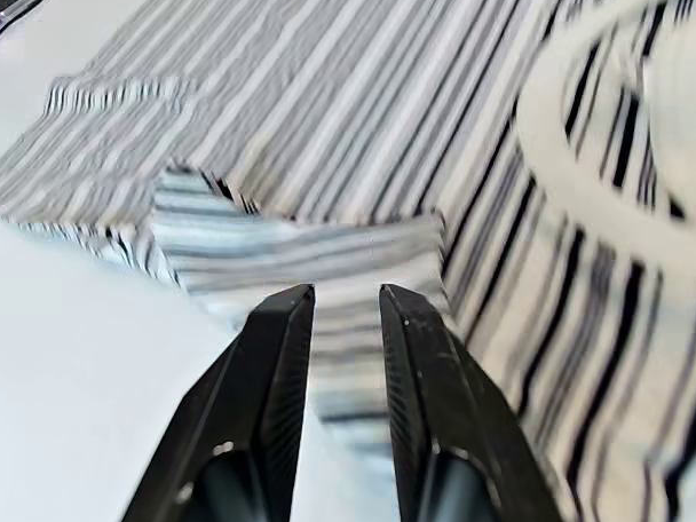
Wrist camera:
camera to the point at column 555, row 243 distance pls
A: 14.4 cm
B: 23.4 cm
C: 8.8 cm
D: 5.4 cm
A: 14.4 cm
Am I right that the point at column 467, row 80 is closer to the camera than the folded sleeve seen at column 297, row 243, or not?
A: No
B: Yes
A: No
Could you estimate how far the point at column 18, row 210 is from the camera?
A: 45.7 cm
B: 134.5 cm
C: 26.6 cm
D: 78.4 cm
C: 26.6 cm
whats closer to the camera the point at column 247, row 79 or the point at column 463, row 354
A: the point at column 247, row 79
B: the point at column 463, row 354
B: the point at column 463, row 354
